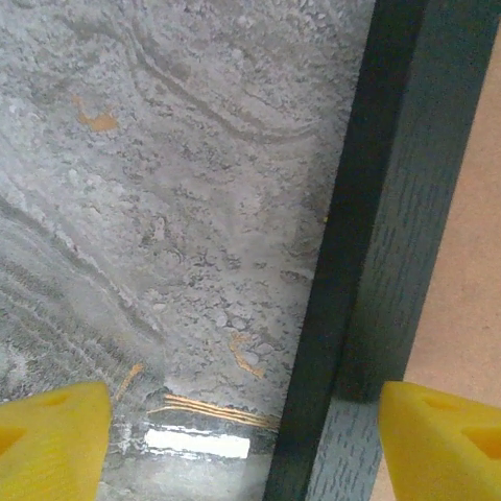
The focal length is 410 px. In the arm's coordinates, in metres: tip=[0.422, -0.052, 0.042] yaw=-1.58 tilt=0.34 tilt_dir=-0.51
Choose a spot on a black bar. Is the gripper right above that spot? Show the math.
Black bar: pixel (427, 52)
Where the gripper would land: (230, 360)
Offset right in the picture ≈ 0.040 m
Offset up in the picture ≈ 0.077 m
Picture right, in the arm's axes = (cos(yaw), sin(yaw)) = (cos(-1.58), sin(-1.58)) = (-0.009, -1.000)
Picture up, in the arm's axes = (-sin(yaw), cos(yaw)) = (1.000, -0.009)
Move = offset right * picture right + offset up * picture up = 0.040 * (-0.009, -1.000) + 0.077 * (1.000, -0.009) = (0.077, -0.041) m
New position = tip + move = (0.422, -0.052) + (0.077, -0.041) = (0.499, -0.093) m
Length of the move = sqrt(0.077^2 + (-0.041)^2) = 0.087 m
Lined up (within 0.02 m)? 0.087 >= 0.02, so no
